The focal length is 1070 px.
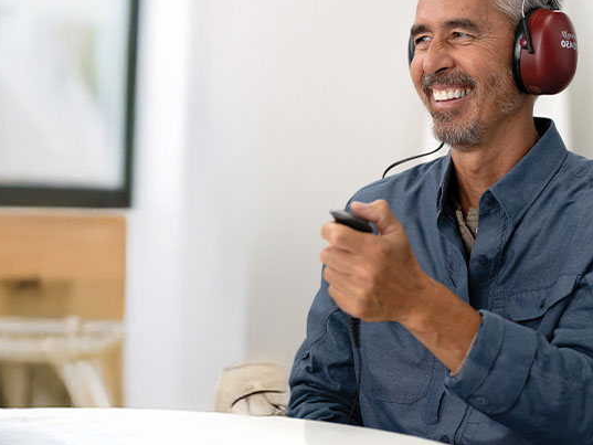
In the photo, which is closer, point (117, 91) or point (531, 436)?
point (531, 436)

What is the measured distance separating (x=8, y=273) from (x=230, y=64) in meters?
0.83

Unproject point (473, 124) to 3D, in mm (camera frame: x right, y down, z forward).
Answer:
(253, -141, 1537)

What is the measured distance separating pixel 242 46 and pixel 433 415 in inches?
71.6

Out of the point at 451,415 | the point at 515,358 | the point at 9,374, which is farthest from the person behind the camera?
the point at 9,374

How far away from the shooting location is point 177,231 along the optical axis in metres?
2.95

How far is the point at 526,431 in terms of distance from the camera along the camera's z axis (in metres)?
1.16

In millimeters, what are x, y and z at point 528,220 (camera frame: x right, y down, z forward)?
(302, -3, 1404)

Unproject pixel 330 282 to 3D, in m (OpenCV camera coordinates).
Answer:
(0.04, 0.06, 1.10)

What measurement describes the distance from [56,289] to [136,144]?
51cm

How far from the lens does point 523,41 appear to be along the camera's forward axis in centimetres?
153

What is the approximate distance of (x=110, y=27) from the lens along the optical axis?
3042 mm

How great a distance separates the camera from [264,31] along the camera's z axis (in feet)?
9.93

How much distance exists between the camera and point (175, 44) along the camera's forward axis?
9.79ft

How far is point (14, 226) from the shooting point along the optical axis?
279 centimetres

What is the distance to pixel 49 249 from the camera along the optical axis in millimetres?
2855

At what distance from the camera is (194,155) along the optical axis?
2.97 m

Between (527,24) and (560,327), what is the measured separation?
0.48 metres

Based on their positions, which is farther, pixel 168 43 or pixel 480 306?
pixel 168 43

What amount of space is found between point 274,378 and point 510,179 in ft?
3.87

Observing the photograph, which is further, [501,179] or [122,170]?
[122,170]

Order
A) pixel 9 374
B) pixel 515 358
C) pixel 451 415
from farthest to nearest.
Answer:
pixel 9 374, pixel 451 415, pixel 515 358

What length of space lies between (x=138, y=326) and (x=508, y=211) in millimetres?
1751
